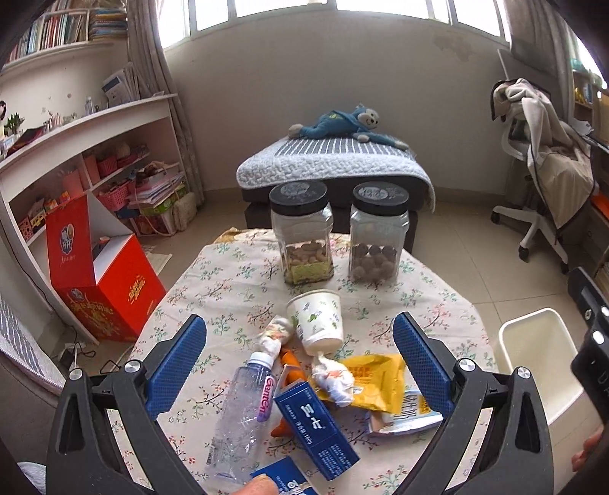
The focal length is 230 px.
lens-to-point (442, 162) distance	41.0in.
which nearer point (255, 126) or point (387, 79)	Point (387, 79).
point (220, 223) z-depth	46.6in.
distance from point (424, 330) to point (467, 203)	48.0in.
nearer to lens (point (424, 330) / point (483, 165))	Point (424, 330).
